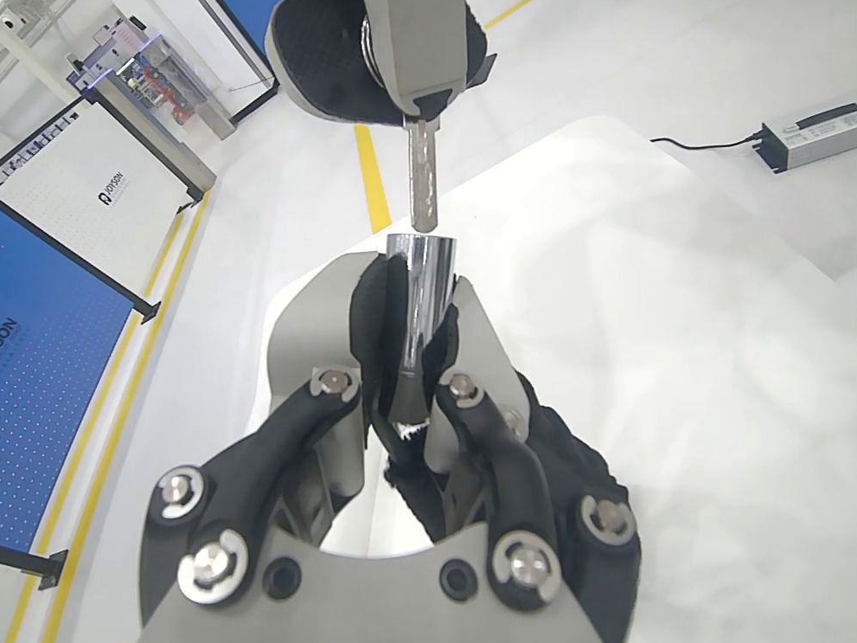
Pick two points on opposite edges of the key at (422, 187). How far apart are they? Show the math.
Real span ≈ 3.0 cm
Endpoints: (421, 122), (424, 232)
Span in pixels = √((424 − 421)² + (232 − 122)²) = 110 px
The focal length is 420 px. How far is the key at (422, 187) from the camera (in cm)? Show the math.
Distance from the camera = focal length × real span / span in pixels = 420 × 3.0 / 110 = 11.5 cm
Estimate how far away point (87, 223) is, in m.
2.596
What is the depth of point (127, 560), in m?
1.408
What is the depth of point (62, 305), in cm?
219.6
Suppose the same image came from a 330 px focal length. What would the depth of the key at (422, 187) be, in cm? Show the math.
Distance from the camera = focal length × real span / span in pixels = 330 × 3.0 / 110 = 9.0 cm
